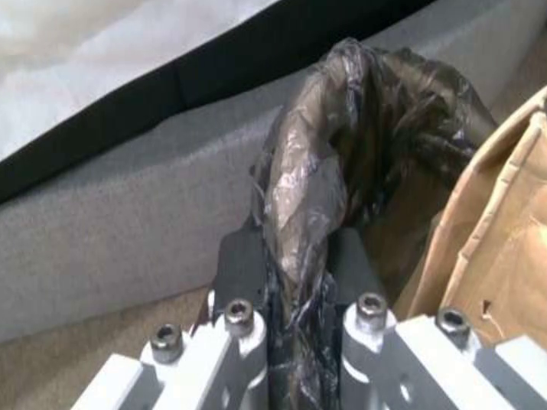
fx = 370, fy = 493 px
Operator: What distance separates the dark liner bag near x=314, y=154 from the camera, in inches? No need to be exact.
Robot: 5 inches.
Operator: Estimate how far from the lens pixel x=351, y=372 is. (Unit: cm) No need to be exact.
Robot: 10 centimeters.
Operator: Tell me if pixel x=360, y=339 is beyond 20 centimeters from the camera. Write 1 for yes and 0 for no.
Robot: 0
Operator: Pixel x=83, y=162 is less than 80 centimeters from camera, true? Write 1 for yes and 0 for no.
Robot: 1
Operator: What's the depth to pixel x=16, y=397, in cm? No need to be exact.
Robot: 48 centimeters.
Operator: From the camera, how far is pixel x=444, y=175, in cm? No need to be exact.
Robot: 18 centimeters.
